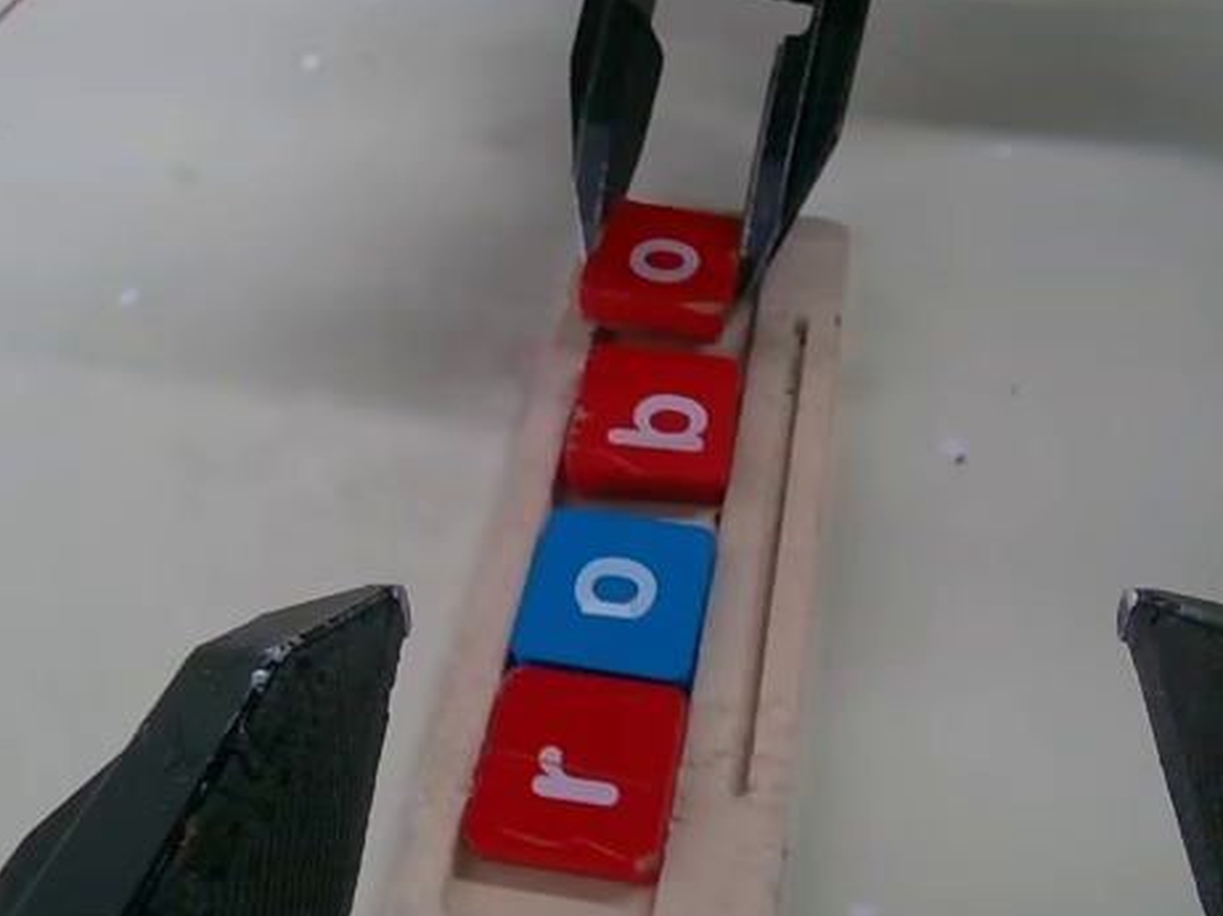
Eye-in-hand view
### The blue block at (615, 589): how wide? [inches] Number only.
1.2

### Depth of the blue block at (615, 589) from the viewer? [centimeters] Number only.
18.0

